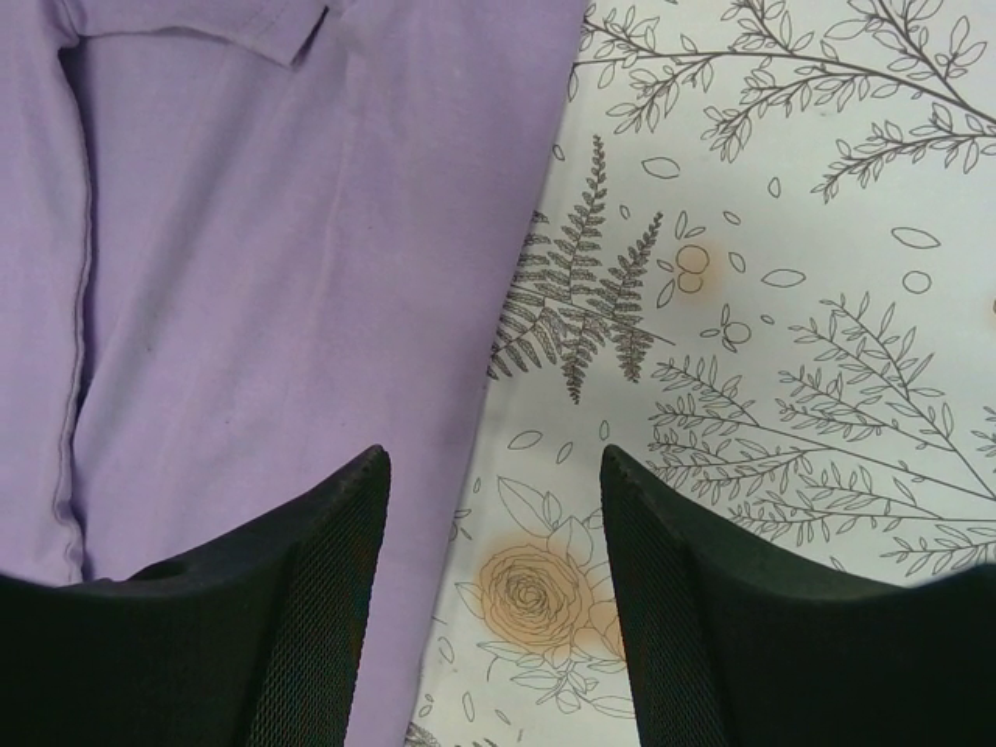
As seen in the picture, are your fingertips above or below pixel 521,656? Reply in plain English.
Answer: In the picture, the fingertips are above pixel 521,656.
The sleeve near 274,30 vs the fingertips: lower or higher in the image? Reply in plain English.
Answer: The sleeve near 274,30 is higher in the image.
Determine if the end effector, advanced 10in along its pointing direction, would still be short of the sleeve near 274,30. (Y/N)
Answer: N.
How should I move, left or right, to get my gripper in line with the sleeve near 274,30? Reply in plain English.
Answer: The lateral correction needed for the sleeve near 274,30 is to the left.
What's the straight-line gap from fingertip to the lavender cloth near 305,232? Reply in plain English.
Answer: The lavender cloth near 305,232 is located 11.1cm from the end effector's fingertips.
